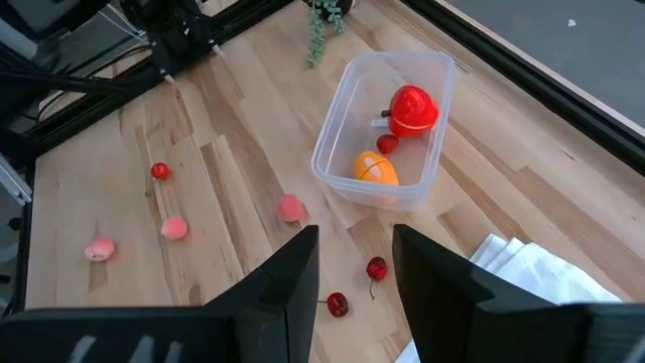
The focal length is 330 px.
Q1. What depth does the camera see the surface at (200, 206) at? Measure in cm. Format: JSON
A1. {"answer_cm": 45.5}

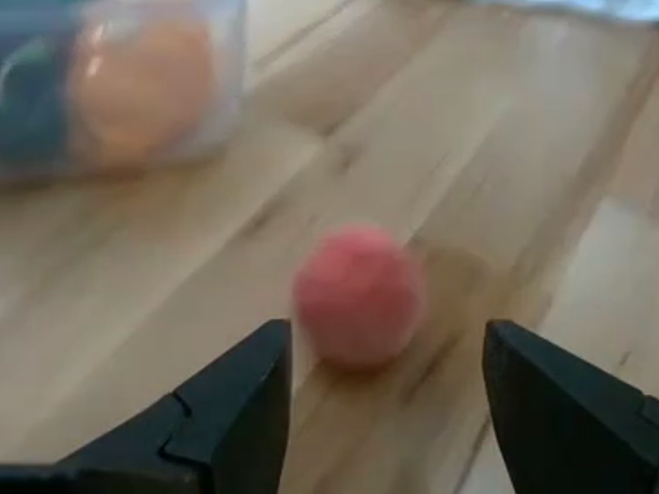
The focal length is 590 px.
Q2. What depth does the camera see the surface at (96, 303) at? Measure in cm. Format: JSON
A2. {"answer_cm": 15.0}

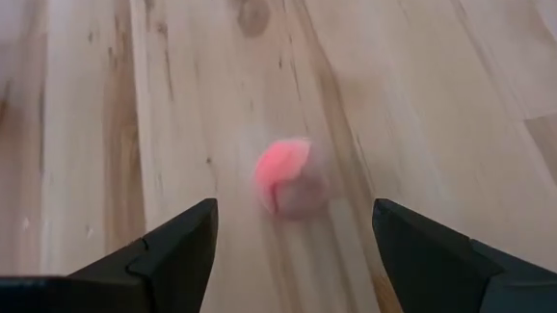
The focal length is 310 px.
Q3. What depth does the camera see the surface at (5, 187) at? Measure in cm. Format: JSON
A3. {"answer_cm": 13.3}

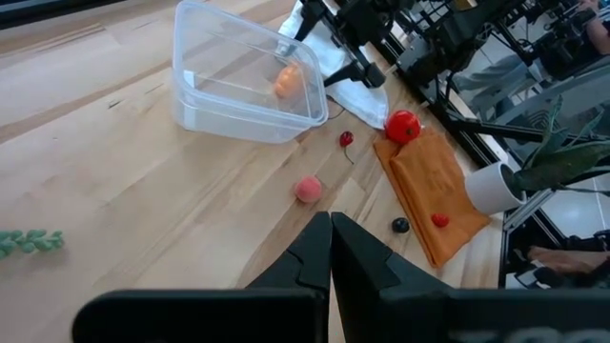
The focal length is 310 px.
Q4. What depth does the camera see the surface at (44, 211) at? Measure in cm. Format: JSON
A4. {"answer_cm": 24.9}

